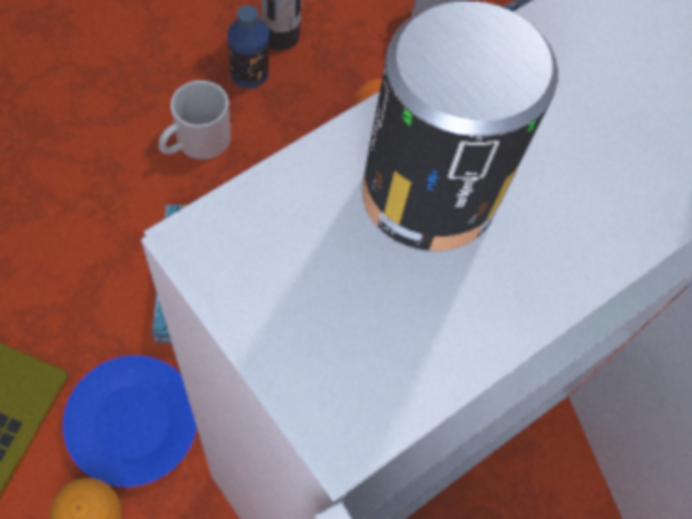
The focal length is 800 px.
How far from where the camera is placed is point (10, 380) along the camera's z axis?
3.146ft

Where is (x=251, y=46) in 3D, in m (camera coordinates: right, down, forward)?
(-0.140, -0.305, 1.143)

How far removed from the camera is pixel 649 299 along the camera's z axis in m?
0.66

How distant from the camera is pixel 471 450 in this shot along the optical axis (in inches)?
30.79

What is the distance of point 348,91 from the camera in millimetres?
1232

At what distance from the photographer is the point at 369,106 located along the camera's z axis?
1.573 feet

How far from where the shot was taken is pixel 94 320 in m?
1.02

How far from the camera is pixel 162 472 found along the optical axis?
922 millimetres

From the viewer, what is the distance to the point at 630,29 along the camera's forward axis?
52.2cm

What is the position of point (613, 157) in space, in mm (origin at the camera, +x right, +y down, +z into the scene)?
(148, -57, 476)

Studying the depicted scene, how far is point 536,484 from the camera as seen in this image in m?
0.98
